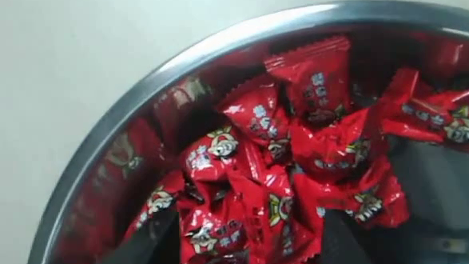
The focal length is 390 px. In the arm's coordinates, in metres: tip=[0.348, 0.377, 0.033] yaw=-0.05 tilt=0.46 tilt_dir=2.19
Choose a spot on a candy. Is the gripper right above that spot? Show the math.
Candy: pixel (313, 70)
Going straight down, the gripper lands at: (262, 227)
Offset right in the picture: about 0.014 m
Offset up in the picture: about 0.053 m
Picture right, in the arm's axes = (cos(yaw), sin(yaw)) = (cos(-0.05), sin(-0.05)) = (0.999, -0.050)
Picture up, in the arm's axes = (-sin(yaw), cos(yaw)) = (0.050, 0.999)
Move = offset right * picture right + offset up * picture up = 0.014 * (0.999, -0.050) + 0.053 * (0.050, 0.999) = (0.017, 0.052) m
Target = tip + move = (0.348, 0.377) + (0.017, 0.052) = (0.365, 0.429) m
Length of the move = sqrt(0.017^2 + 0.052^2) = 0.055 m
Lined up (within 0.02 m)? 0.055 >= 0.02, so no
